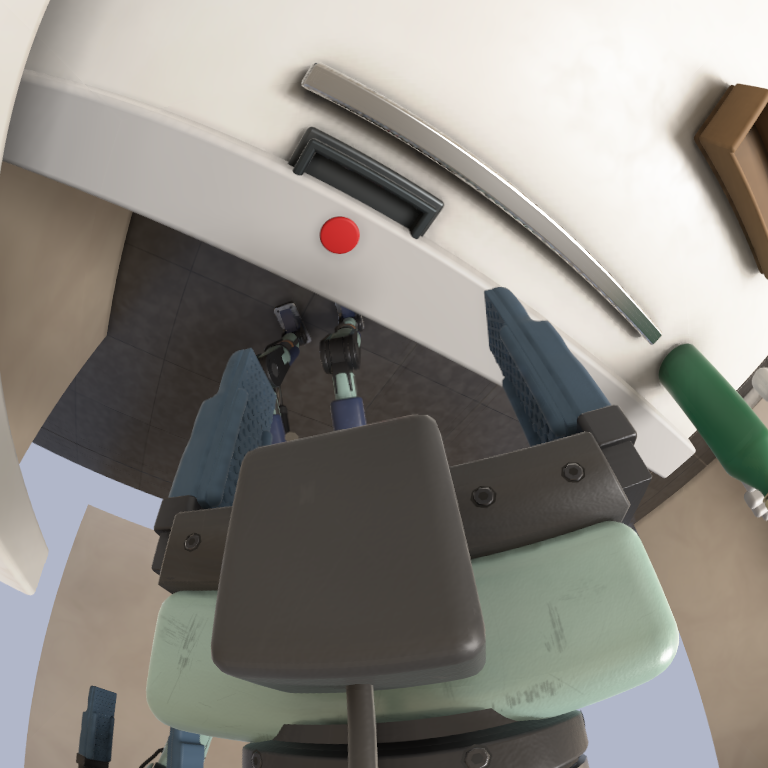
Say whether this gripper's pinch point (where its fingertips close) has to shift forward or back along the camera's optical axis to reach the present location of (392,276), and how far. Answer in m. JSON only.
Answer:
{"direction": "forward", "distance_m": 0.063}

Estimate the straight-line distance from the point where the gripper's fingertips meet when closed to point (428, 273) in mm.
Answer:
86

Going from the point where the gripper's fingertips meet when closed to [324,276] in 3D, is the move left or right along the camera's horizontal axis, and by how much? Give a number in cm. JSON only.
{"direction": "left", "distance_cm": 3.0}

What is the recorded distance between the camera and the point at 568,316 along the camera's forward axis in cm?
27.0

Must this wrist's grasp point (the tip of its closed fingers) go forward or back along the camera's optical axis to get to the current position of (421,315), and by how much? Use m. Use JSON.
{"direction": "forward", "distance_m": 0.082}

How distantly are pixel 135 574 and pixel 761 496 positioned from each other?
110.16 inches

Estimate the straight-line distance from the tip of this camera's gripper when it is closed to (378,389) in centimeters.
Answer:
132.7

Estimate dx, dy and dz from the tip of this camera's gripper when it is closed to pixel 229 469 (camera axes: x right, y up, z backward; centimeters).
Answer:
(-4.3, -4.2, 4.5)

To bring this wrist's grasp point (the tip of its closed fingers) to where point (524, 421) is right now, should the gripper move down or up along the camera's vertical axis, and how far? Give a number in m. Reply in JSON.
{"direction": "down", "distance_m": 0.028}

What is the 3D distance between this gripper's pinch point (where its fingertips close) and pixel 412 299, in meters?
0.09

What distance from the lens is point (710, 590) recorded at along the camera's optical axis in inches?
71.58

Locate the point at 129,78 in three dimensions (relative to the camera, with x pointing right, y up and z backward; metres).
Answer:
(-0.145, 0.174, -0.139)

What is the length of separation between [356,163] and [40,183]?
27.53 inches

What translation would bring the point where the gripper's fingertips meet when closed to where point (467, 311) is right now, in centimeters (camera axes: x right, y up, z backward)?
(5.7, 3.0, -8.2)

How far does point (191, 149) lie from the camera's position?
16.0cm

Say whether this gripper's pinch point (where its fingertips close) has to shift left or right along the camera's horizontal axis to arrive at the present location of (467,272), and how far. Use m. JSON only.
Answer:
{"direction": "right", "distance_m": 0.055}

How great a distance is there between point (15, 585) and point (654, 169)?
2.046ft

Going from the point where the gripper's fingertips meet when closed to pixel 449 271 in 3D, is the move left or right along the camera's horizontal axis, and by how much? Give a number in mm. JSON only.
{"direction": "right", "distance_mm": 43}

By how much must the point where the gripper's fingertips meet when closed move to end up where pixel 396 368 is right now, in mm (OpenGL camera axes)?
(50, 41, -1269)

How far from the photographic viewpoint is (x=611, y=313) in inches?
10.65
